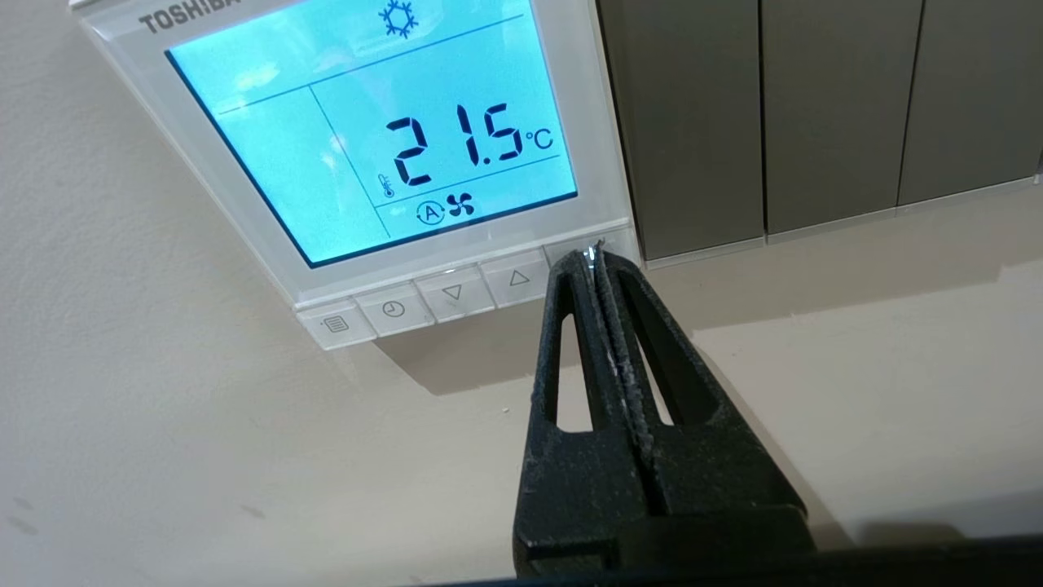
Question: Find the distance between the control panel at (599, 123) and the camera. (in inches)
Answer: It's roughly 3.9 in from the lens.

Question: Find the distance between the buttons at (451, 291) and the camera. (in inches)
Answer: It's roughly 4.8 in from the lens.

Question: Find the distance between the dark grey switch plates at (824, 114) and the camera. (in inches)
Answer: It's roughly 4.0 in from the lens.

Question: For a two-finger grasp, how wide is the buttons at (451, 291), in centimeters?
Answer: The buttons at (451, 291): about 1.5 cm.

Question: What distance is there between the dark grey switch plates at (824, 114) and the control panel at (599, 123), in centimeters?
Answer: It's about 4.5 cm.

